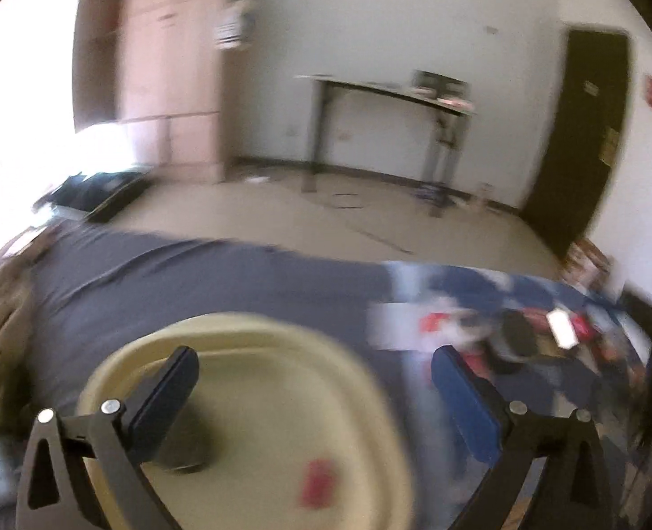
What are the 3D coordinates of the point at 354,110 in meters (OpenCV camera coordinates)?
(0.209, -1.097, 1.744)

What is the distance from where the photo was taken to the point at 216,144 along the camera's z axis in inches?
58.56

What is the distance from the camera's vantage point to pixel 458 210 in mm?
1902

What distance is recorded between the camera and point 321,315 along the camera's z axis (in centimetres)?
32.8

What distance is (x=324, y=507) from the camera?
6.13 inches

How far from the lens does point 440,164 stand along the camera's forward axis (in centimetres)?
193.7

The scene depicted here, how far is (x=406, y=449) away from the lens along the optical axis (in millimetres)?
219

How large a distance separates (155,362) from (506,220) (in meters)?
2.478

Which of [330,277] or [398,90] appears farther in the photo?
[398,90]

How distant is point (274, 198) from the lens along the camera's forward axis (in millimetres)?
1595

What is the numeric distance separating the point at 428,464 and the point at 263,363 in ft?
0.639

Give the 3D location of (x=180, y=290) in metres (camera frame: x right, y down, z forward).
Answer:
(-0.183, 0.031, 0.313)

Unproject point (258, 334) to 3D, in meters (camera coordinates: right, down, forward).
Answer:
(-0.064, 0.065, 0.251)

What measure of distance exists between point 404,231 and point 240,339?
4.628 feet

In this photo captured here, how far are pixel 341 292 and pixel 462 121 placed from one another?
1523 millimetres

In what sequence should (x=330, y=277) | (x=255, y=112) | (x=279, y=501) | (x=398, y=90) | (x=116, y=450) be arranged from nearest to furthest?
(x=116, y=450)
(x=279, y=501)
(x=330, y=277)
(x=398, y=90)
(x=255, y=112)

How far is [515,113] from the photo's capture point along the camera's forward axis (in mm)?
1571

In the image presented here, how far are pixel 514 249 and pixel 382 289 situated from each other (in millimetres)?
1765

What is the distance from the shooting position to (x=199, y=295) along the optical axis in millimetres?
314

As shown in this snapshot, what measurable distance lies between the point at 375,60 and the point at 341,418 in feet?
6.642

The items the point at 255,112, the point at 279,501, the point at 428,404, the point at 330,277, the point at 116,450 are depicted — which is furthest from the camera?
the point at 255,112

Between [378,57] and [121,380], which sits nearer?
[121,380]

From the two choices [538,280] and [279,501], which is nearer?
[279,501]
